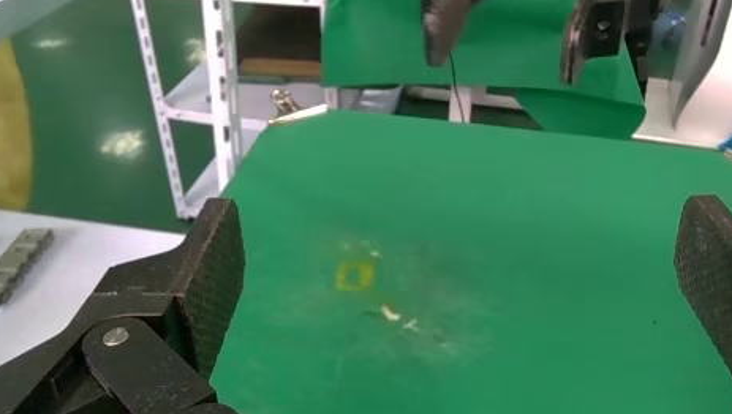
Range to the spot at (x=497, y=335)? 0.58 m.
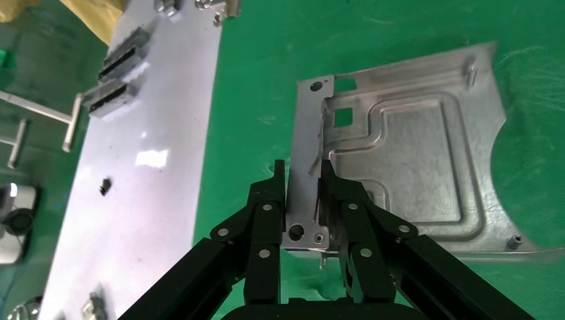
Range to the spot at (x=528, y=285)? 0.17 m.
